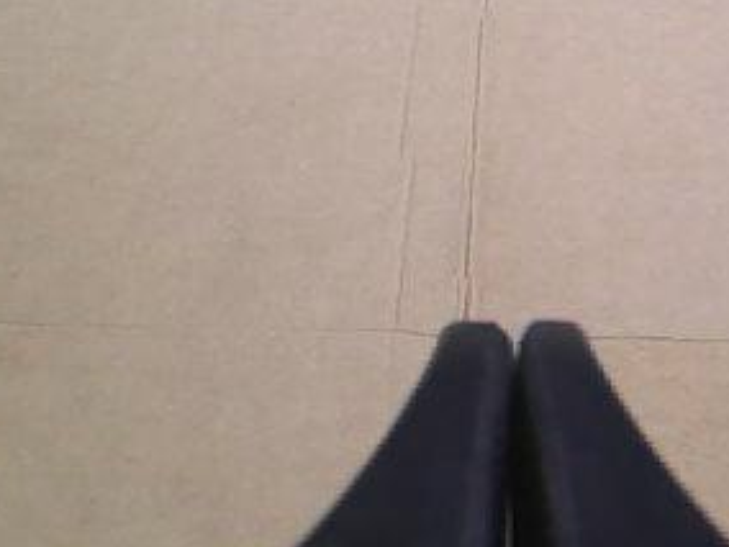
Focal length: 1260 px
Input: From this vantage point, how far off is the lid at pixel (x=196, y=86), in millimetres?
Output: 388mm
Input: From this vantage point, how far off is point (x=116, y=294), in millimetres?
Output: 338mm
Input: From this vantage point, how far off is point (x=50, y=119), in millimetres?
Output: 384mm
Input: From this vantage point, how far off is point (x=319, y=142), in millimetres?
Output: 368mm
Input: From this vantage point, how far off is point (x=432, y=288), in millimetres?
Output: 331mm
